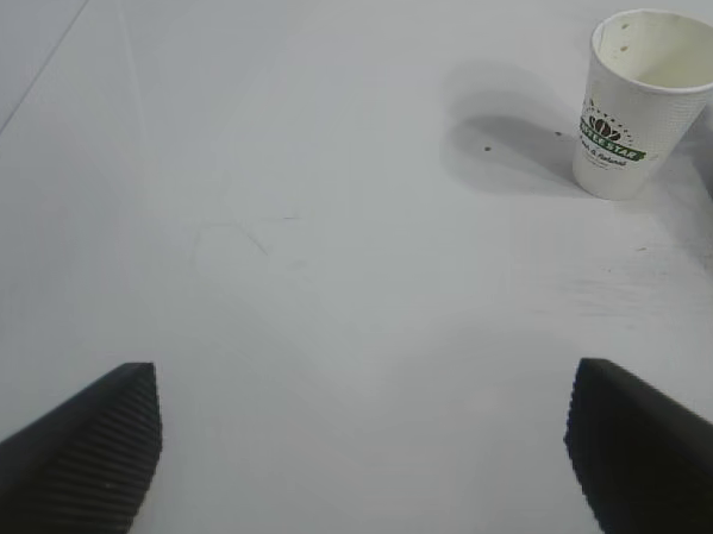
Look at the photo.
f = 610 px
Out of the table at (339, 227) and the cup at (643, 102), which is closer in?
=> cup
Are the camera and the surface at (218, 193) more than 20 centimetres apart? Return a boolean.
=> True
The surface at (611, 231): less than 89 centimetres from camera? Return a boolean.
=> True
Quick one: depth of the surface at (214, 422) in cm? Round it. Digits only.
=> 37
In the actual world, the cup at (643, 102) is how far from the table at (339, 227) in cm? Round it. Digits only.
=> 22
